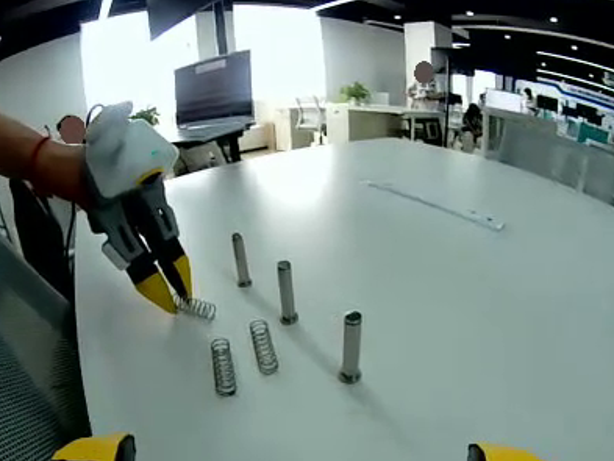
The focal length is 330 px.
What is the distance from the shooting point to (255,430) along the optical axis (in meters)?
0.19

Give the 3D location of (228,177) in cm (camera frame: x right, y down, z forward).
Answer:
(-18.8, -13.3, 78.8)

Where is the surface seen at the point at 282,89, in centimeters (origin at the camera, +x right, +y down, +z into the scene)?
(-35.1, -215.6, 472.3)

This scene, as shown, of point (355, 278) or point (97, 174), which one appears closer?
point (97, 174)

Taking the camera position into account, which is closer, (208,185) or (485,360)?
(485,360)

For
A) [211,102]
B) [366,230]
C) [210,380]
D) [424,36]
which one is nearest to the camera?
[210,380]

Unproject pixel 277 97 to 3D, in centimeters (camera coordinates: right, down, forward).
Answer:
(-42.0, -202.3, 472.4)

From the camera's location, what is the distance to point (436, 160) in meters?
0.94

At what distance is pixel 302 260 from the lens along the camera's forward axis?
1.302 ft

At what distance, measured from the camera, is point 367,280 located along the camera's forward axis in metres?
0.35

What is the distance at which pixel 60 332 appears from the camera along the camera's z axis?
0.29 metres

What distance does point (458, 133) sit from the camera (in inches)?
177.02

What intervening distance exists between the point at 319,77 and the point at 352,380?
5.42 meters

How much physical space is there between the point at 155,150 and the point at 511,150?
1.18 m

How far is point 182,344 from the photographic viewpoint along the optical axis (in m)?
0.27

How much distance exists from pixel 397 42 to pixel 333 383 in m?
6.79

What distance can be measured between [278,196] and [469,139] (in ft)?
14.40

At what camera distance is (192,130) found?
1011 millimetres

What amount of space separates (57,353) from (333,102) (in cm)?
548.3

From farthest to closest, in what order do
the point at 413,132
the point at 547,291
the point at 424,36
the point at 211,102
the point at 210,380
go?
the point at 424,36
the point at 413,132
the point at 211,102
the point at 547,291
the point at 210,380

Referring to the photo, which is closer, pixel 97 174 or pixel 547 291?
pixel 97 174

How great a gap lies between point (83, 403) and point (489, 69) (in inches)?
127.58

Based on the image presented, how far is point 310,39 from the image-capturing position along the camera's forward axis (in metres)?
4.70
